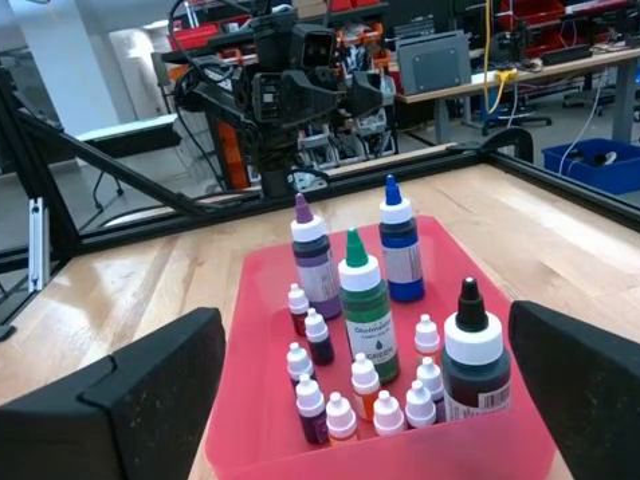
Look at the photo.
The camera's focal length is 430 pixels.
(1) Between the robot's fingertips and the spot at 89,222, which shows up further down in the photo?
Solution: the robot's fingertips
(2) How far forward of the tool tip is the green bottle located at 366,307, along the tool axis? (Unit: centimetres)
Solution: 16.1 cm
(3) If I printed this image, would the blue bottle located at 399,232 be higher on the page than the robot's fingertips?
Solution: yes
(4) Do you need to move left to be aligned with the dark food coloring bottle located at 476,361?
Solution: no
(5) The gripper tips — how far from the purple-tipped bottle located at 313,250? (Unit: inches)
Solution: 10.7 in
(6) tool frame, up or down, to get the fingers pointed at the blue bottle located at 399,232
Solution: down
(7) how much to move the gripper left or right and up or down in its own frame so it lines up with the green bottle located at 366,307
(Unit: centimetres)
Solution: right by 1.5 cm / down by 8.6 cm
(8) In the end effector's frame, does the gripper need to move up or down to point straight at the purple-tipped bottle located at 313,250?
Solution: down
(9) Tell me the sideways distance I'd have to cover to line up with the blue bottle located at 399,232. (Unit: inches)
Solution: right by 2.0 in
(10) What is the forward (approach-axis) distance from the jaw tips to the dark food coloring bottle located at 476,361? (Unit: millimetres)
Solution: 74 mm
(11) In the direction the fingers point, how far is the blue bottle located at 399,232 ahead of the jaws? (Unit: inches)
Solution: 10.5 in
